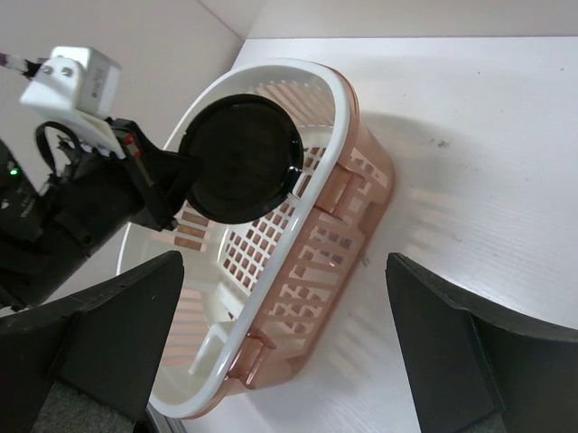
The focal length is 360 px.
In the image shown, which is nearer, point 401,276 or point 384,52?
point 401,276

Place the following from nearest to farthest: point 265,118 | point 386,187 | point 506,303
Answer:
1. point 506,303
2. point 265,118
3. point 386,187

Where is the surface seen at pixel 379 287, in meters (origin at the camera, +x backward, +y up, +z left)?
(-0.424, -0.088, -0.099)

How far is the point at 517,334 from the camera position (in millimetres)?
65

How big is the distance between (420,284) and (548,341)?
0.170 feet

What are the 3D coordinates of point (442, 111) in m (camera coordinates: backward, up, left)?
(-0.442, 0.129, -0.182)

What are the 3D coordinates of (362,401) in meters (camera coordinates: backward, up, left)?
(-0.395, -0.211, -0.074)

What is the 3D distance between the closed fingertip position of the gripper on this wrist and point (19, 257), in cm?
17.8

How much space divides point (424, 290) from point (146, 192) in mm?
243

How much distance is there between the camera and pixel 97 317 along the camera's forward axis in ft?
0.282

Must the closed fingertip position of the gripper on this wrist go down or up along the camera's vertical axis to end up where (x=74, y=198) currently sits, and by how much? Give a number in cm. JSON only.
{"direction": "up", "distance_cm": 3.1}

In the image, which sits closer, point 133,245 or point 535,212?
point 535,212

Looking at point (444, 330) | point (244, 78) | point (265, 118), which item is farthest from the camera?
point (244, 78)

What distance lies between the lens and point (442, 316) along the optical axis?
0.092 meters

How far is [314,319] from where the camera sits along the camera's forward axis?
420 mm

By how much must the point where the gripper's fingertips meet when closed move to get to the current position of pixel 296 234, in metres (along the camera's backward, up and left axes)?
(-0.167, 0.001, -0.006)

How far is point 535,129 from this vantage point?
366 millimetres

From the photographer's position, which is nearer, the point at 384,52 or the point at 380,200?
the point at 380,200

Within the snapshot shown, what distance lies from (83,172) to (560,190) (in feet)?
1.369

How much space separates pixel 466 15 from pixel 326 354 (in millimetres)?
444

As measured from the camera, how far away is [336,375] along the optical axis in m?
0.426

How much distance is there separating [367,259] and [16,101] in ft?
2.165

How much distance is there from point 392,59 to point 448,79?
0.341ft

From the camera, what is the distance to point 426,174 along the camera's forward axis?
0.429 metres

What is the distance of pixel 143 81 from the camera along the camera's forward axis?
0.738m

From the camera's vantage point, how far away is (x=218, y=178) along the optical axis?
15.78 inches

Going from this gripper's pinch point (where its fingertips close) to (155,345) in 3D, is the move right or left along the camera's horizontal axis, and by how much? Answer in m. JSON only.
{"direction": "left", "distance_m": 0.043}
